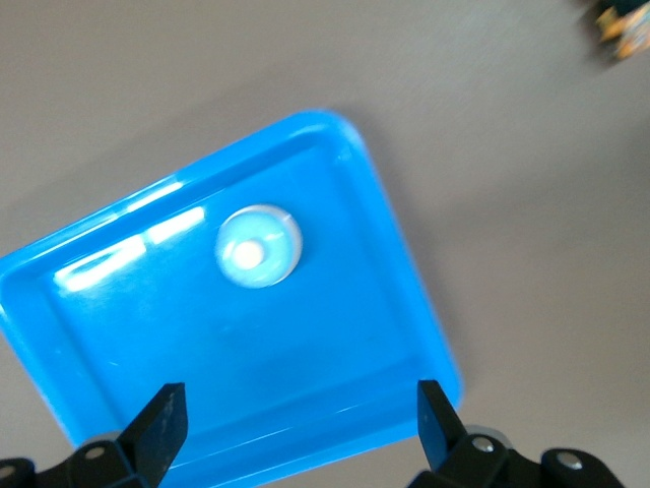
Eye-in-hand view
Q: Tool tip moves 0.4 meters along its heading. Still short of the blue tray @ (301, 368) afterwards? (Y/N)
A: N
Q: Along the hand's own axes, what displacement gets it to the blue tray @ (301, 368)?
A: left by 0.010 meters, then down by 0.068 meters, then forward by 0.172 meters
